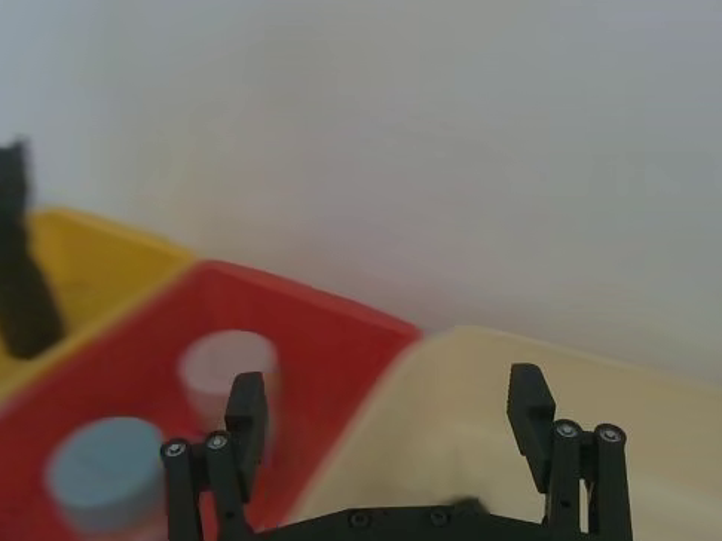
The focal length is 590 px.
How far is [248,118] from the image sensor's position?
0.382 m

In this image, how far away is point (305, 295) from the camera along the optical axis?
0.379 metres

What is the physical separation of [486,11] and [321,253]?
0.661 feet

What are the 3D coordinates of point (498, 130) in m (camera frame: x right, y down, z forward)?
(0.074, -0.076, 0.311)

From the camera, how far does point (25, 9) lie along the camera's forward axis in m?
0.416

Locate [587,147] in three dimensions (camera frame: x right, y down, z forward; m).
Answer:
(0.116, -0.063, 0.295)

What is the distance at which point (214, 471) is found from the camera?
0.140m

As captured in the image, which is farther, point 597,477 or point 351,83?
point 351,83

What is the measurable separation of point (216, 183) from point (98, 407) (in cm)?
17.2

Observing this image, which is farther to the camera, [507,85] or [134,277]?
[134,277]

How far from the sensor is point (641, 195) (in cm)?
29.7

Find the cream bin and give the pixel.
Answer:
(388,396)

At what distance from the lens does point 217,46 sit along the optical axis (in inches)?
14.23

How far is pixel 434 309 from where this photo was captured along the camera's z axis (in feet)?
1.306

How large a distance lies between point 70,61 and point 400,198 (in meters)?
0.270

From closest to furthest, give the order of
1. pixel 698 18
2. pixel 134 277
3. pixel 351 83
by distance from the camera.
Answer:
pixel 698 18 < pixel 351 83 < pixel 134 277

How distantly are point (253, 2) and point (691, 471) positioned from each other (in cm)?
34.9

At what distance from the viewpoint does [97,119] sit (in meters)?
0.447
